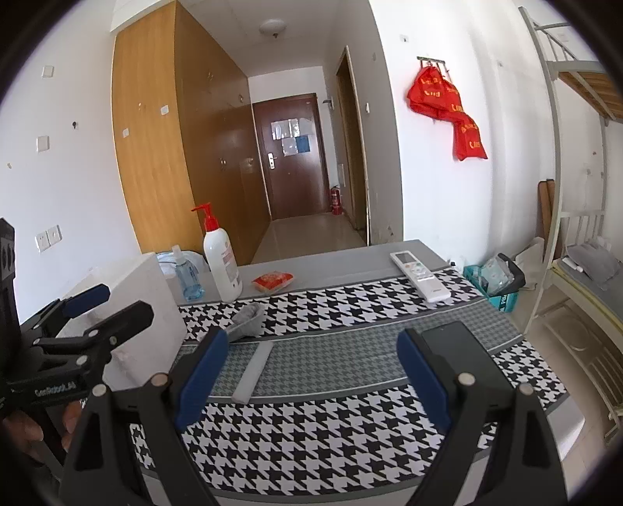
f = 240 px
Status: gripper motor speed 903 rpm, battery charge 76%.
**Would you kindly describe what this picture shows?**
A gripper's dark jaws with blue pads reach over a table with a black-and-white patterned cloth and several items on it, in a white-walled room with a wooden cabinet, a hallway and a metal bunk bed.

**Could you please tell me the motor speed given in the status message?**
903 rpm

**Distance of the spot at (249, 135) from camera < 4.6 m?**
yes

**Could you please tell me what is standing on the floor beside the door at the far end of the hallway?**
A red fire extinguisher

**From the camera, how far is the point at (460, 350)? Answer in m.**
0.247 m

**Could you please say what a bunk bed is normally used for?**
Sleeping

